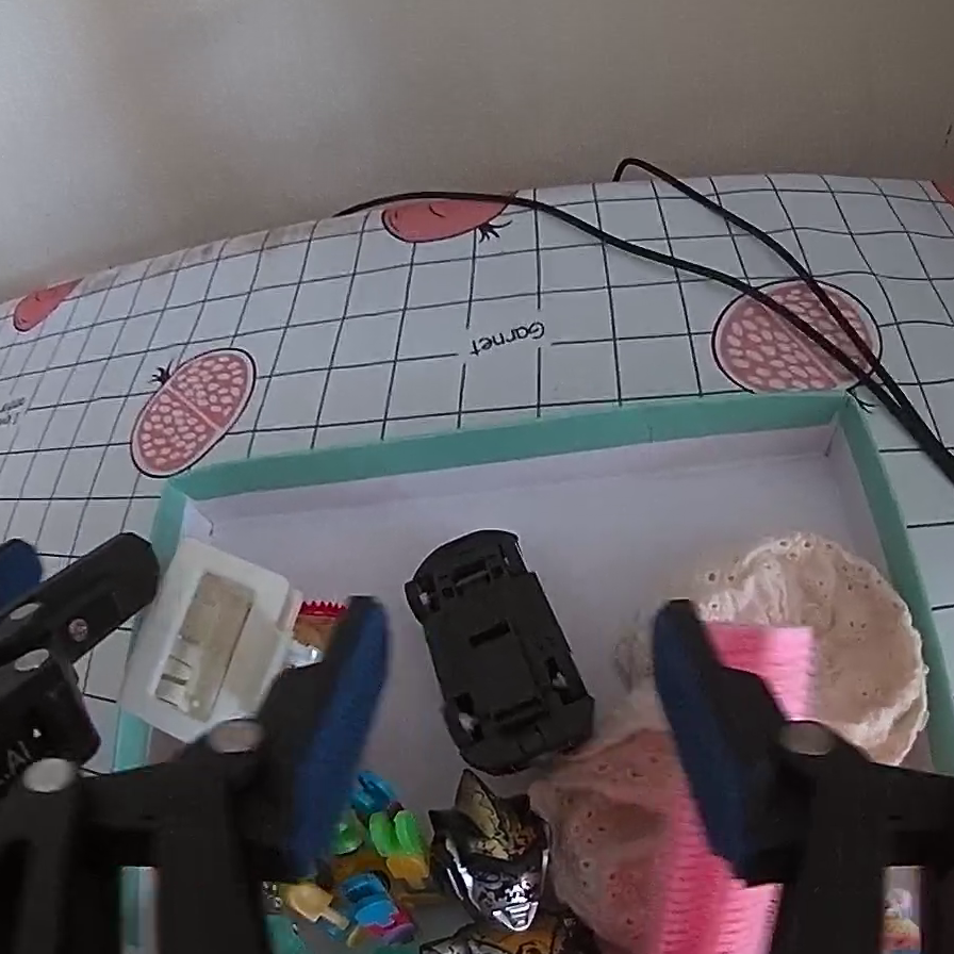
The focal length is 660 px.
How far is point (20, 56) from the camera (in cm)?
28.4
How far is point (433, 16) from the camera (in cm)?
29.8
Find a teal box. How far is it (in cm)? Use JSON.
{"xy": [502, 436], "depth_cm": 20.0}
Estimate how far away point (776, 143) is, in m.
0.34
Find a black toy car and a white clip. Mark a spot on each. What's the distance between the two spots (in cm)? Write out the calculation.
Black toy car: pixel (502, 663), depth ≈ 15.7 cm
White clip: pixel (209, 638), depth ≈ 14.9 cm
Gap in the image plane ≈ 7.5 cm
Depth gap = 15.7 - 14.9 = 0.8 cm
Distance = √(gap in the image plane² + depth gap²) = √(7.5² + 0.8²) = 7.5 cm
